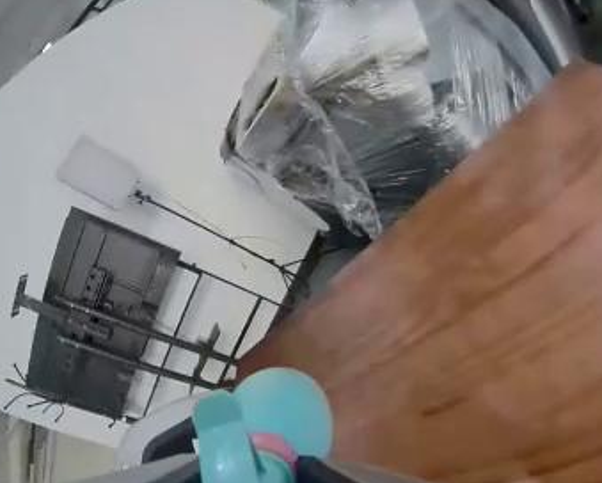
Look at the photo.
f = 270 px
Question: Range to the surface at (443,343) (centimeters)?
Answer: 28.4 centimeters

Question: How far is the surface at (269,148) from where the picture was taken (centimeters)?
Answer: 64.0 centimeters

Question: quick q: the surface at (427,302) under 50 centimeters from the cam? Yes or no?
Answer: Yes

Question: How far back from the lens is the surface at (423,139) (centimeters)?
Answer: 51.4 centimeters

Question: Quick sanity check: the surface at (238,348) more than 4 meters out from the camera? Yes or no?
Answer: No

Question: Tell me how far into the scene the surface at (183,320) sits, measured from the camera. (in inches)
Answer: 59.2 inches

